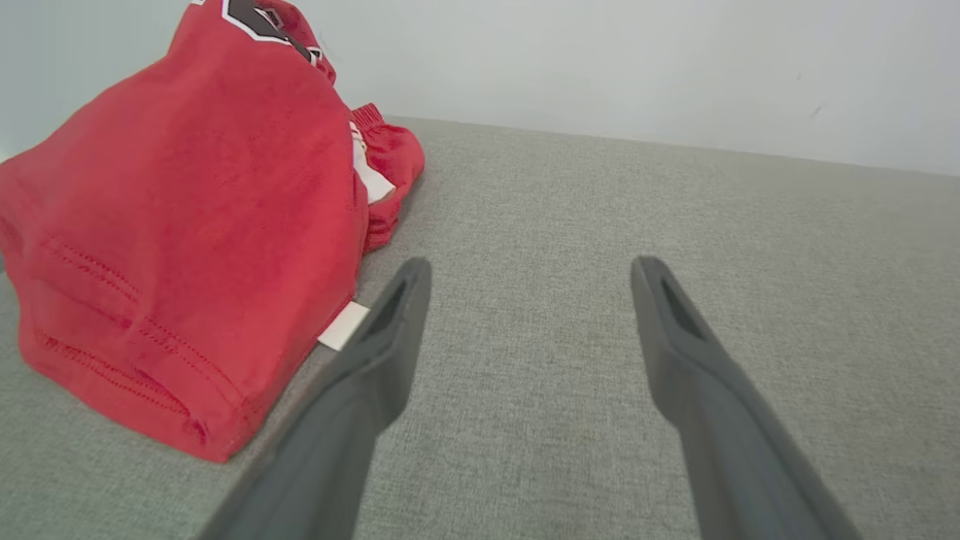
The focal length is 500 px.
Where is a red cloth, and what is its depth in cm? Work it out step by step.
Location: (178, 223)
Opposite edges: (45, 374), (342, 102)
Span in the image = √((342 − 45)² + (374 − 102)²) = 403 px
Actual span ≈ 18.6 cm
Distance = focal length × actual span ÷ span in the image = 500 × 18.6 ÷ 403 = 23.1 cm
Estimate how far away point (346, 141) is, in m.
0.267
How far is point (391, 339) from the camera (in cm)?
8.4
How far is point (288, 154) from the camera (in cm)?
24.8
